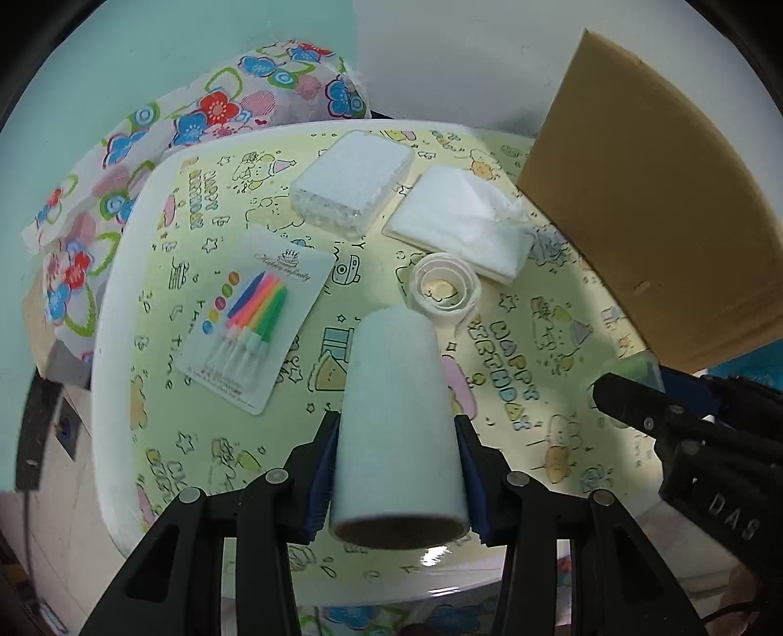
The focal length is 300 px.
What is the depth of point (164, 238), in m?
0.172
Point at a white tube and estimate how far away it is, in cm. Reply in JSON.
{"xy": [398, 495], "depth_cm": 7.5}
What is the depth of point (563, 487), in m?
0.148
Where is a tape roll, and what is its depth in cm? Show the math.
Pixel: (444, 288)
Endpoints: (413, 267), (473, 310)
Apparent size = √((473 − 413)² + (310 − 267)²) = 74 px
Real size ≈ 4.2 cm
Depth = focal length × real size / apparent size = 300 × 4.2 / 74 = 17.0 cm
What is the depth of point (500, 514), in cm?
6.7
